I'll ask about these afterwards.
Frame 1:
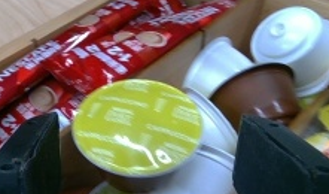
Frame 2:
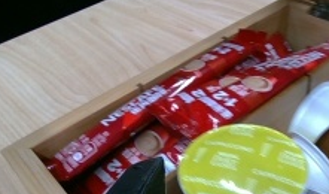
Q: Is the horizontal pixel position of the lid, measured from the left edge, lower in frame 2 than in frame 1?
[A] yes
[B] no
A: B
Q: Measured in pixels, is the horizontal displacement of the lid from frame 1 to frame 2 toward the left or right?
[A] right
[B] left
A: A
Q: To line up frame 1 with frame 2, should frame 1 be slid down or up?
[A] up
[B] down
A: B
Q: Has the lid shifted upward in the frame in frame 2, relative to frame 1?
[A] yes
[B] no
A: B
